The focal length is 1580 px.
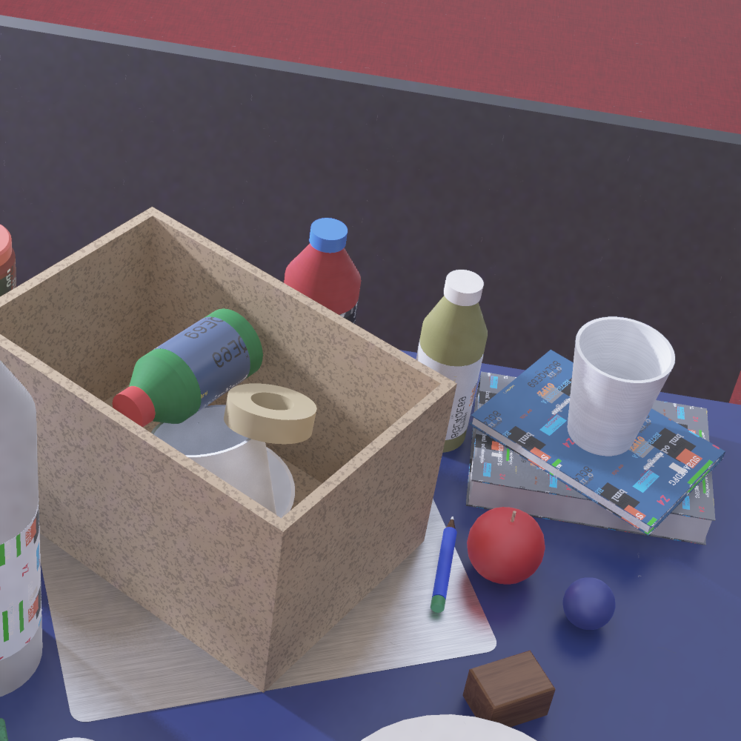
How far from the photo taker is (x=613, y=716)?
3.794 ft

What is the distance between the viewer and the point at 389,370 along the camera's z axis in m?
1.176

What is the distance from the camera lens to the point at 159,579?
114.5 cm

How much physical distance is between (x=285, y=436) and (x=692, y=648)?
359 millimetres

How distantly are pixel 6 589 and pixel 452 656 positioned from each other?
0.339 meters

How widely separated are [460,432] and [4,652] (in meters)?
0.439

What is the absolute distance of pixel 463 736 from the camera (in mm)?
1106

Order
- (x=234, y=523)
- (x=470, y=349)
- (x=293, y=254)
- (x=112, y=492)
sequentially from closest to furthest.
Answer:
(x=234, y=523)
(x=112, y=492)
(x=470, y=349)
(x=293, y=254)

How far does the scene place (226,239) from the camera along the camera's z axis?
1712 mm

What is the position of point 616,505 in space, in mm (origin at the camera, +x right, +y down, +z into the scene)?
(197, 108, 1263)

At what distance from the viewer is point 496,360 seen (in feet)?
5.845

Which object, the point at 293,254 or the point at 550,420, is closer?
the point at 550,420

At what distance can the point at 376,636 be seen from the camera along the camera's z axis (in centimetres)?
118.5

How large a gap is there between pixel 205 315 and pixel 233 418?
168mm

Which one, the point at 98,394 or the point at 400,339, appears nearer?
the point at 98,394

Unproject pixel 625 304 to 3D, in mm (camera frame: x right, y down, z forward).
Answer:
(275, -72, 1711)

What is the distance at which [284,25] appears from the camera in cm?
313.5

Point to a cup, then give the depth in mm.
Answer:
(610, 399), 1252 mm

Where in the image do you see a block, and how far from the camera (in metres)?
(509, 690), 1.121 metres
